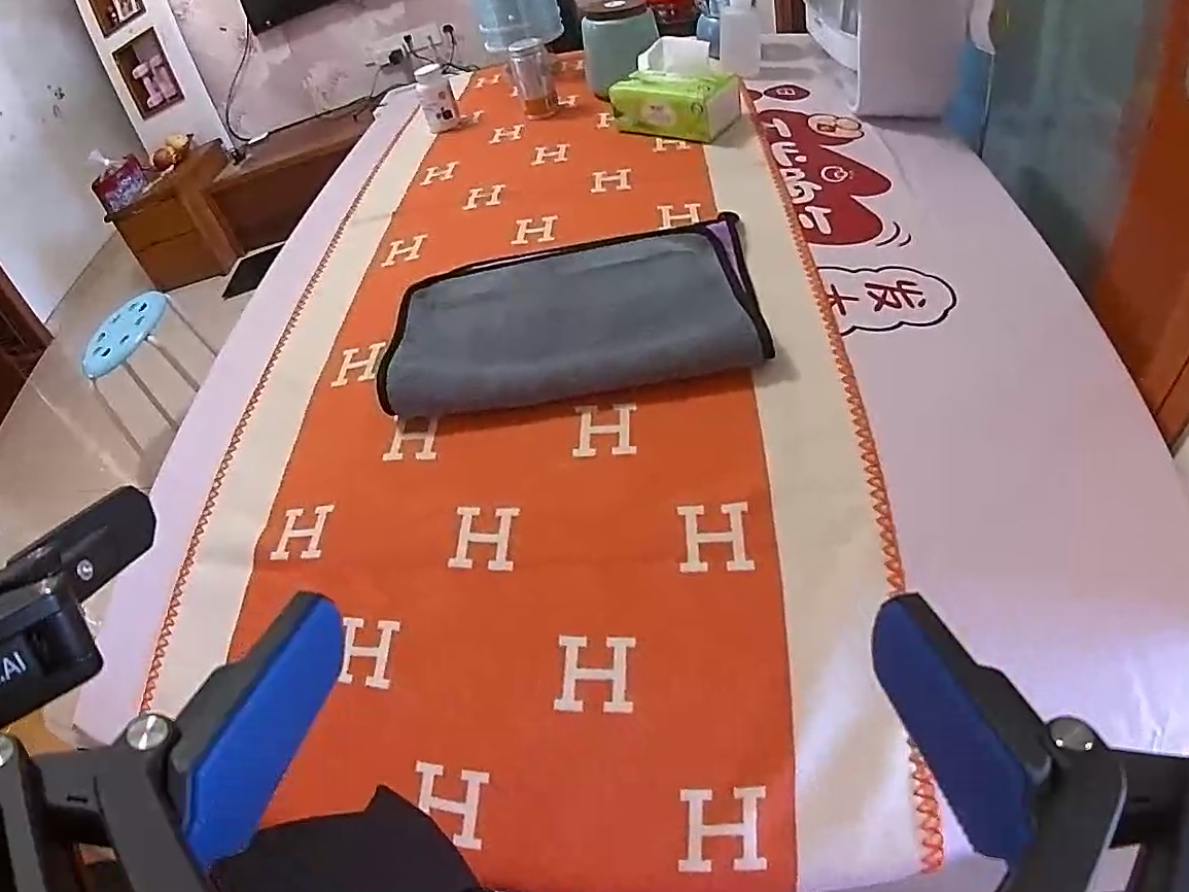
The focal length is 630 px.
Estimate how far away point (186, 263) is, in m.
2.230
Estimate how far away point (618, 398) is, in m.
0.457
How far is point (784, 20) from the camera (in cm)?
146.1
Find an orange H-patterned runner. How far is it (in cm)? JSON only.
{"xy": [573, 627], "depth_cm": 34.9}
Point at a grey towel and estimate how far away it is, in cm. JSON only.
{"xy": [659, 306], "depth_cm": 49.2}
